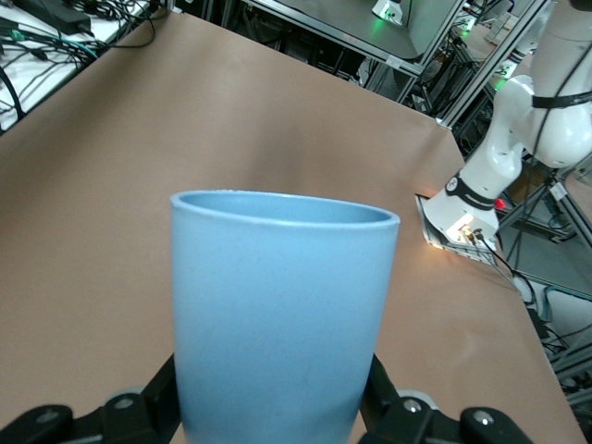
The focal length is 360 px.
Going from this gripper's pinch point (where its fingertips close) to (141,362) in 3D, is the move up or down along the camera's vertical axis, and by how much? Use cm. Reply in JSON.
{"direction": "down", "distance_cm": 12.5}

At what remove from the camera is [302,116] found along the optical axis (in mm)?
1100

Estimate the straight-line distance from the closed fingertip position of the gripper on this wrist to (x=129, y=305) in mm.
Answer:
447

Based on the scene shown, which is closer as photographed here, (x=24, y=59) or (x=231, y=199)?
(x=231, y=199)

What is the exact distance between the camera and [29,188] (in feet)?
1.98

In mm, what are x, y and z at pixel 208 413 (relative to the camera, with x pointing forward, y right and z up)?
(110, -28, -58)

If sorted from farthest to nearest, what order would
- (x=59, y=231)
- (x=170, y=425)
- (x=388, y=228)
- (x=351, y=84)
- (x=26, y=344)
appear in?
1. (x=351, y=84)
2. (x=59, y=231)
3. (x=26, y=344)
4. (x=170, y=425)
5. (x=388, y=228)

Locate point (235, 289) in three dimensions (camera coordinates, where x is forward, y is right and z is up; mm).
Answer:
(96, -17, -17)

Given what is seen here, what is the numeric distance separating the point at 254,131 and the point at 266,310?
90.4 centimetres

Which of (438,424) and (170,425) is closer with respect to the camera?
(438,424)

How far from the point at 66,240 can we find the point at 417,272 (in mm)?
694

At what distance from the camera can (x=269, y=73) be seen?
121.4 centimetres

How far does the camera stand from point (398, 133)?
126.5cm

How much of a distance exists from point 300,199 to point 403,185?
37.52 inches

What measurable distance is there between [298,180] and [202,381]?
78.8 centimetres

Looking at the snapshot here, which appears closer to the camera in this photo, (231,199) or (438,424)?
(438,424)

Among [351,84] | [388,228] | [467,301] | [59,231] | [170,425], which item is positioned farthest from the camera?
[351,84]

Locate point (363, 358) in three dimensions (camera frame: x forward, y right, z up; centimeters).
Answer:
(11.6, 2.1, -4.3)

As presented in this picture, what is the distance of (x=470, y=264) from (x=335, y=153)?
467mm

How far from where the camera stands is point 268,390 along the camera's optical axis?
103 mm

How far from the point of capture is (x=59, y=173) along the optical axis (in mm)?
645

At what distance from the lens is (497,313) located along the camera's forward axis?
824 millimetres

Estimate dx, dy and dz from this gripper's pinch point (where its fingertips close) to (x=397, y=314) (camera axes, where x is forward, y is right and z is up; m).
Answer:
(0.549, 0.206, -0.115)

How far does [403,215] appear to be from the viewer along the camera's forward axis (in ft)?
3.11

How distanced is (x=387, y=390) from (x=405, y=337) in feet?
2.00

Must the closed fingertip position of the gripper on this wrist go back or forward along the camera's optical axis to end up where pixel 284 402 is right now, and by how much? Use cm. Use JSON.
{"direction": "back", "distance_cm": 6.0}

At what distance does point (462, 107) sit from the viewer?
1.40 meters
